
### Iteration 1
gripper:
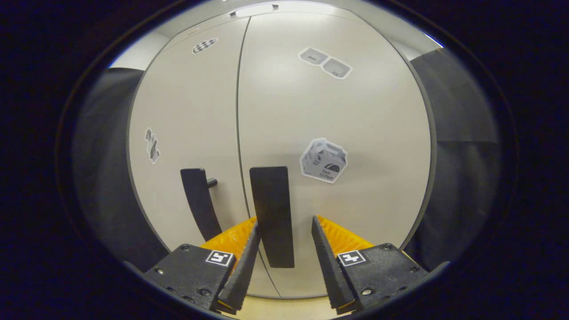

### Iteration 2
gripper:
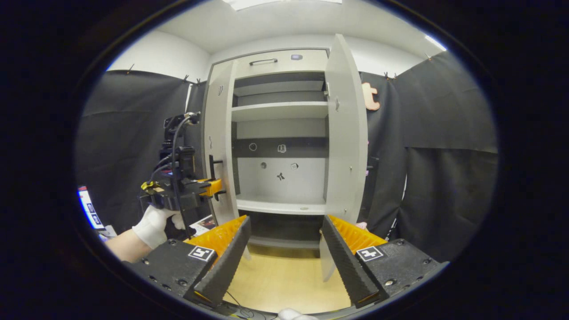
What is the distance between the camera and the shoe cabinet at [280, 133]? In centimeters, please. 78 cm from the camera.
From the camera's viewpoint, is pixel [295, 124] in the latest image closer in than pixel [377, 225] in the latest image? Yes.
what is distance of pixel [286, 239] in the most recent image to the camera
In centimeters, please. 66 cm from the camera.
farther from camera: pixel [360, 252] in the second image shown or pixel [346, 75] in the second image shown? It would be pixel [346, 75] in the second image shown.
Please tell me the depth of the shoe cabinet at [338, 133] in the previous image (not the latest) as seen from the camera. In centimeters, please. It's roughly 14 cm from the lens.
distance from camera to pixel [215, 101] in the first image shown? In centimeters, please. Pixel [215, 101] in the first image shown sits about 14 cm away.
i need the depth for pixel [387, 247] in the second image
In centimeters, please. It's about 6 cm away.
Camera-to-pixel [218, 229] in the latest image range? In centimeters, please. The camera is 11 cm from pixel [218, 229] in the latest image.
